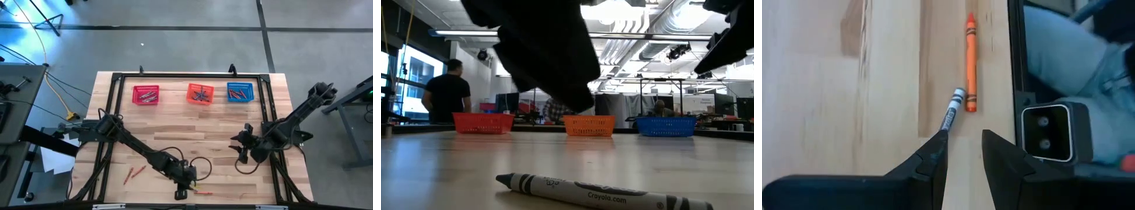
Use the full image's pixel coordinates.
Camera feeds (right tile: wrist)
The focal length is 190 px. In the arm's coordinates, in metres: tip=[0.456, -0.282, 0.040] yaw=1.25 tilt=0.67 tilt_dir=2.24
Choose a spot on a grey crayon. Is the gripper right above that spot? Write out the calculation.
Grey crayon: at (951, 110)
Spot straight below the gripper: (941, 140)
Offset right in the image ~ 0.006 m
Offset up in the image ~ 0.023 m
Image right, in the arm's axes = (cos(yaw), sin(yaw)) = (cos(1.25), sin(1.25)) = (0.315, 0.949)
Image up, in the arm's axes = (-sin(yaw), cos(yaw)) = (-0.949, 0.315)
Move = offset right * image right + offset up * image up = 0.006 * (0.315, 0.949) + 0.023 * (-0.949, 0.315) = (-0.020, 0.013) m
New position = tip + move = (0.456, -0.282) + (-0.020, 0.013) = (0.436, -0.269) m
Length of the move = sqrt((-0.020)**2 + 0.013**2) = 0.024 m
Lined up (within 0.02 m)? 0.024 >= 0.02, so no
